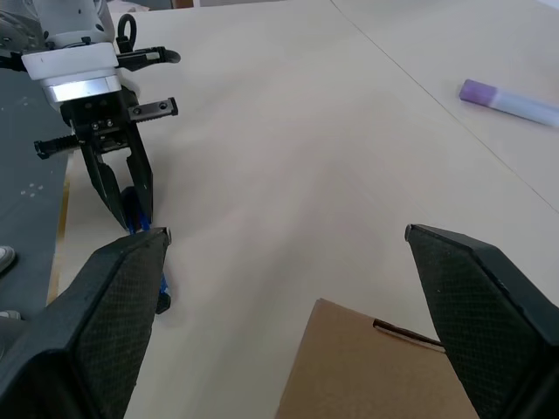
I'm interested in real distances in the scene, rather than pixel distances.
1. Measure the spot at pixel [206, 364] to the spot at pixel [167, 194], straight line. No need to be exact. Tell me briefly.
Roughly 14 centimetres in a straight line.
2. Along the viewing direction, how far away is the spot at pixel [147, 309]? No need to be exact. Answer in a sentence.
I'd say 8 centimetres.
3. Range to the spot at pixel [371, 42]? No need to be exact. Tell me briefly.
Depth: 48 centimetres.
